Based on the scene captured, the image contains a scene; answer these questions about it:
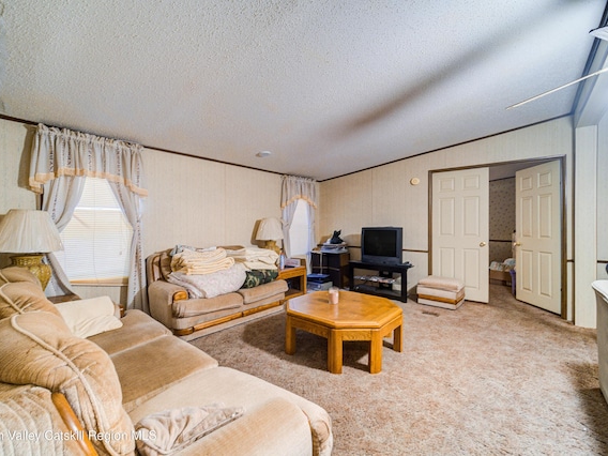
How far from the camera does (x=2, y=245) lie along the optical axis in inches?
75.6

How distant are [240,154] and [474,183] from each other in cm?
348

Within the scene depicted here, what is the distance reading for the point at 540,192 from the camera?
3574 mm

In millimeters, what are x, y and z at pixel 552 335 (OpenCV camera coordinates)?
(2590, 1121, 2756)

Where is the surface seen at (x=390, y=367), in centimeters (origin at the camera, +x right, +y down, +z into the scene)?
(70, 114, 215)

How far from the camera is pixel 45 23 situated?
1.38 m

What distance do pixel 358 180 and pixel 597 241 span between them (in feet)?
10.8

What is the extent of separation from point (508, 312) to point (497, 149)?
87.7 inches

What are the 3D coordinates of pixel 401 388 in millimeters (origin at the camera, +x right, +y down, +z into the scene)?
(699, 1145, 1883)

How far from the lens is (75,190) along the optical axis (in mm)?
2608

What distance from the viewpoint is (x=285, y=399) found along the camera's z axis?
995 millimetres

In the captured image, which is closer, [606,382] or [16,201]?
[606,382]

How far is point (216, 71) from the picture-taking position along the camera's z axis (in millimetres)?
1875

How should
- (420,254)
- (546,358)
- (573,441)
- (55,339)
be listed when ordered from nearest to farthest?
(55,339) < (573,441) < (546,358) < (420,254)

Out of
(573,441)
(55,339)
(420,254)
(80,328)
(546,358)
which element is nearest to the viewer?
(55,339)

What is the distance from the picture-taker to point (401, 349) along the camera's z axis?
2.41 metres

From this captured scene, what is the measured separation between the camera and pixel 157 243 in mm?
3292

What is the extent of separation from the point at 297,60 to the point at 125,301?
305 cm

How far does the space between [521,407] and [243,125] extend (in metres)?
3.22

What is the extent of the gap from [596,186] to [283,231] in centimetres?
412

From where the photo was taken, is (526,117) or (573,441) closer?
(573,441)

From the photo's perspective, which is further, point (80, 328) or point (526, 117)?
point (526, 117)

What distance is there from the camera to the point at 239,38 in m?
1.60
